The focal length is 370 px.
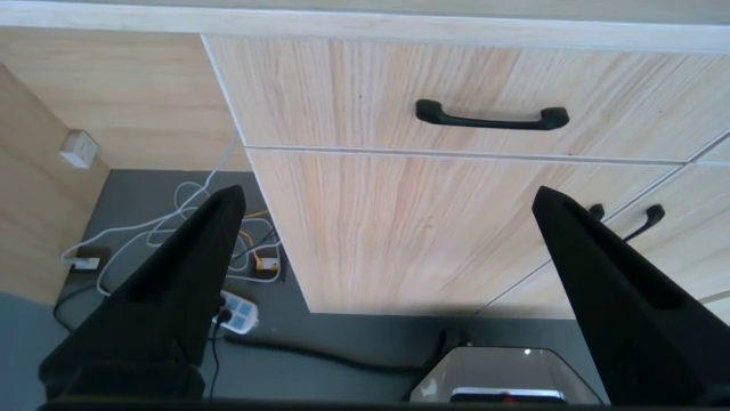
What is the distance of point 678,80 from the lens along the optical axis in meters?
0.291

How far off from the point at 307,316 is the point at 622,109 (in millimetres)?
837

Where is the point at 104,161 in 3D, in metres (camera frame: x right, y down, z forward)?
(-0.753, -0.139, 1.092)

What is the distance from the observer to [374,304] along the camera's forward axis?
86.9cm

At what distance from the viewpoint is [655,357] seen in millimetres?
76

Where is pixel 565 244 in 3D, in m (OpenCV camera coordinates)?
(0.059, 0.010, 0.113)

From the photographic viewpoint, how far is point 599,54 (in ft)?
0.885

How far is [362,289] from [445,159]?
443 millimetres

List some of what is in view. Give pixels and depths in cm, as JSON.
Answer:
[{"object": "drawer fronts", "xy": [432, 217], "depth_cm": 49.0}]

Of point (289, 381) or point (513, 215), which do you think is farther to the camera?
point (289, 381)

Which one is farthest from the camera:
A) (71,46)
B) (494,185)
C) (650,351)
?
(71,46)

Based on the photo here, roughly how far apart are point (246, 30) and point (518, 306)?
82.8 cm

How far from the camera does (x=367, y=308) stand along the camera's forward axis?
90.1 cm

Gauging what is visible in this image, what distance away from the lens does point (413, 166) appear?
0.391 meters

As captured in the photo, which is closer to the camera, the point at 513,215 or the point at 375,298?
the point at 513,215

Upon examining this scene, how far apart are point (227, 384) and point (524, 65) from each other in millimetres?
931

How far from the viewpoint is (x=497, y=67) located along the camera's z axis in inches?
11.06

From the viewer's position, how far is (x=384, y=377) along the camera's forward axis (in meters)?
0.929
